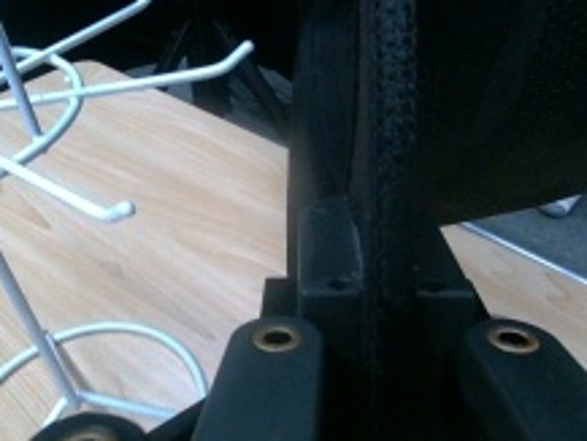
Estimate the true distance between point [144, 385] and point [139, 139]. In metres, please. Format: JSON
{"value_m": 0.272}
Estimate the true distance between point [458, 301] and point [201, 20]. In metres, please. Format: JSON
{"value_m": 1.646}
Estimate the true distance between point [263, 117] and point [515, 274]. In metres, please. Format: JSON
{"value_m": 1.392}
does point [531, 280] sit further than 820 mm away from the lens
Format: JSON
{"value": false}
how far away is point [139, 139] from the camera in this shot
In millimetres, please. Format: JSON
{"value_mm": 550}
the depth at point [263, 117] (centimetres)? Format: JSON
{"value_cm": 173.4}
